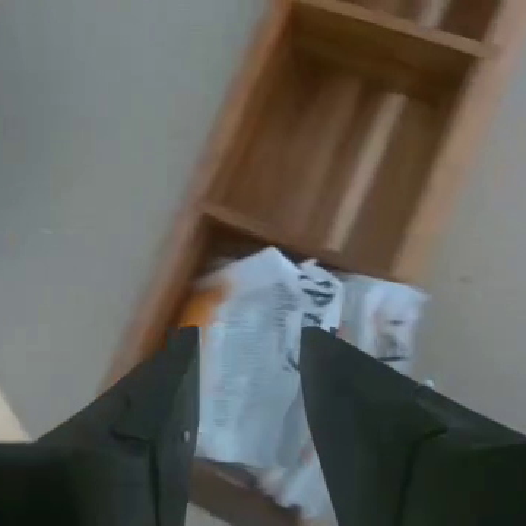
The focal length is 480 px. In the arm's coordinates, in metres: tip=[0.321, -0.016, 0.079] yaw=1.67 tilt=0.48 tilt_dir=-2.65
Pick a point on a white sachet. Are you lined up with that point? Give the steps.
White sachet: at (249, 364)
Spot straight below the gripper: (263, 338)
Offset right in the image ≈ -0.004 m
Offset up in the image ≈ -0.007 m
Image right, in the arm's axes = (cos(yaw), sin(yaw)) = (cos(1.67), sin(1.67)) = (-0.099, 0.995)
Image up, in the arm's axes = (-sin(yaw), cos(yaw)) = (-0.995, -0.099)
Move = offset right × image right + offset up × image up = -0.004 × (-0.099, 0.995) + (-0.007) × (-0.995, -0.099) = (0.007, -0.003) m
Goal = tip + move = (0.321, -0.016) + (0.007, -0.003) = (0.328, -0.019) m
Length of the move = √(0.007² + (-0.003)²) = 0.008 m
Lined up (within 0.02 m)? 0.008 < 0.02, so yes
